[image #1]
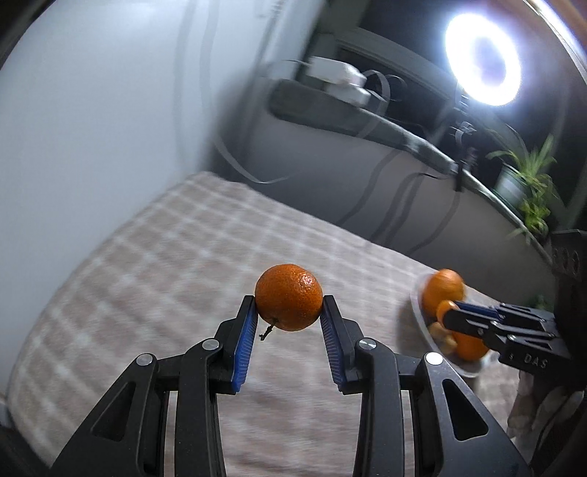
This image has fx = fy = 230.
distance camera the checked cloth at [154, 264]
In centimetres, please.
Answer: From the viewpoint of this photo, the checked cloth at [154, 264] is 20.3 centimeters away.
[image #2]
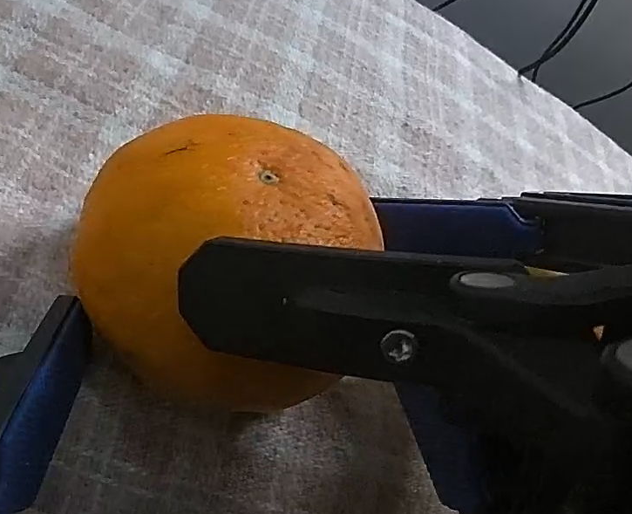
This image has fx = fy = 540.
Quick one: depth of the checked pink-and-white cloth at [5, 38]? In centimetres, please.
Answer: Along the camera's viewing axis, the checked pink-and-white cloth at [5, 38] is 14.3 centimeters out.
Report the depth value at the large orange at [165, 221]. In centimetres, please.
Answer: The large orange at [165, 221] sits 9.6 centimeters from the camera.
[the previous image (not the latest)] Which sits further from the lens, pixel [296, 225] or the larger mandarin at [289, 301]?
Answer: Between the larger mandarin at [289, 301] and pixel [296, 225], the object deeper in the scene is pixel [296, 225].
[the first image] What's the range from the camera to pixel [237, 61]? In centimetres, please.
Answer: From the lens, pixel [237, 61] is about 29.0 centimeters away.
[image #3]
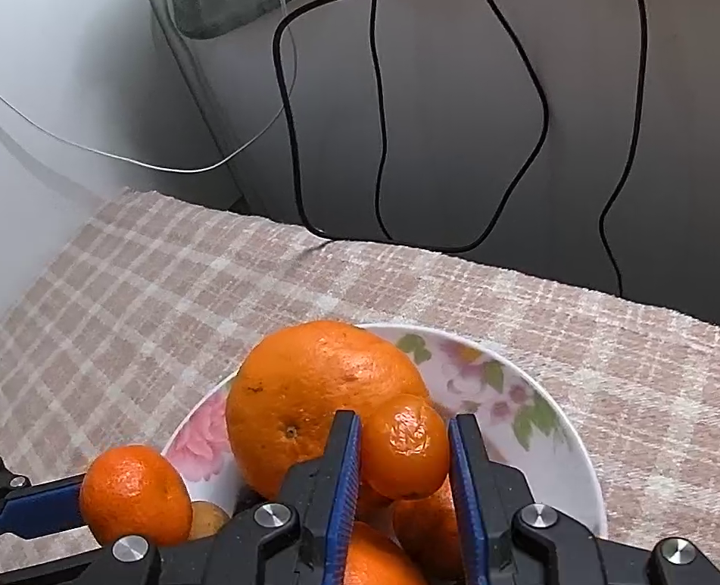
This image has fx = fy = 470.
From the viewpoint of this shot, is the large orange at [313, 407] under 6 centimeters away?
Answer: No
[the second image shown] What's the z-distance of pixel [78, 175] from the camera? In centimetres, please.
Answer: By my estimate, pixel [78, 175] is 13.9 centimeters from the camera.
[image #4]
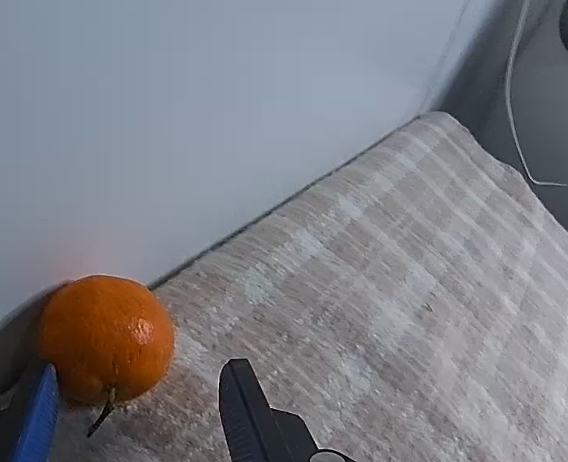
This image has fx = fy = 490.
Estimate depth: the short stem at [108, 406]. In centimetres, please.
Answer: In this image, the depth of the short stem at [108, 406] is roughly 10.8 centimeters.
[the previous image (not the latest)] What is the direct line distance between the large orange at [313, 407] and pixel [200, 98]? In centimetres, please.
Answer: The direct distance between the large orange at [313, 407] and pixel [200, 98] works out to 51.5 centimeters.
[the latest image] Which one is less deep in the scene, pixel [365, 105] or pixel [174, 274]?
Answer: Out of pixel [365, 105] and pixel [174, 274], closest to the camera is pixel [174, 274].
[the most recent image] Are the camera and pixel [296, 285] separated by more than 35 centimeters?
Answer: No
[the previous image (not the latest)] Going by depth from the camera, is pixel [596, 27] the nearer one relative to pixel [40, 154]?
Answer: Yes
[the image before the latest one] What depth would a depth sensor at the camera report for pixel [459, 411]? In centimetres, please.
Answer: From where the picture was taken, pixel [459, 411] is about 17.4 centimeters away.
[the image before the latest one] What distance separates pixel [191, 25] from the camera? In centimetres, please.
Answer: From the lens, pixel [191, 25] is about 41.7 centimeters away.
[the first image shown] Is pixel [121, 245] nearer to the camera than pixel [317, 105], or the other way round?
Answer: Looking at pixel [317, 105] and pixel [121, 245], the camera sits closer to pixel [121, 245].
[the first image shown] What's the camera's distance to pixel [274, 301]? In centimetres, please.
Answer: The camera sees pixel [274, 301] at a depth of 10.2 centimeters.
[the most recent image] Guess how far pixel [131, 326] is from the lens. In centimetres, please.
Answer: Measured from the camera, pixel [131, 326] is 10.8 centimeters away.
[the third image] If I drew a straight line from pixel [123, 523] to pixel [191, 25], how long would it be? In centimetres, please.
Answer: Pixel [123, 523] and pixel [191, 25] sit about 48.1 centimeters from each other.
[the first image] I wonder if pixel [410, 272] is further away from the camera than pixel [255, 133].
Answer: No
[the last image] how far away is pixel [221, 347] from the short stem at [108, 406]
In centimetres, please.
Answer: The actual distance between the short stem at [108, 406] and pixel [221, 347] is close to 4.7 centimeters.
